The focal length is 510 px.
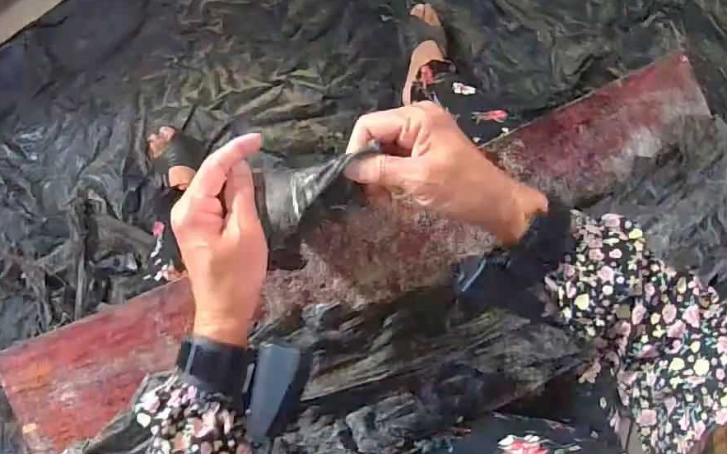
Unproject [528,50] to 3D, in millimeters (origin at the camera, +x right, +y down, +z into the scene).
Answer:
(348, -341, 938)

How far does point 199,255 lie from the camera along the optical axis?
0.325 metres

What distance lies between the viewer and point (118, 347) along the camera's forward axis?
45.4 centimetres

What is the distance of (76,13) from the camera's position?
104.2 cm

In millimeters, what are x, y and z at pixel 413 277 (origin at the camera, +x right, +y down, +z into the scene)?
(48, 47, 481)

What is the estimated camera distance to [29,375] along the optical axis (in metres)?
0.443

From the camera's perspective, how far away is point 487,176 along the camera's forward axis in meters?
0.335

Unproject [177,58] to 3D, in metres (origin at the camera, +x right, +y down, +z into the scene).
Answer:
(-0.387, -0.365, 0.991)

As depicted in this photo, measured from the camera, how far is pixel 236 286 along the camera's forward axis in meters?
0.329

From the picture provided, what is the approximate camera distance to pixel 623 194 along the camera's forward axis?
50.2 cm

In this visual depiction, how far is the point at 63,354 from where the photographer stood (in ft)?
1.479

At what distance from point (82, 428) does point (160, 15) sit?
3.043 ft

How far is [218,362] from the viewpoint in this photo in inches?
12.82
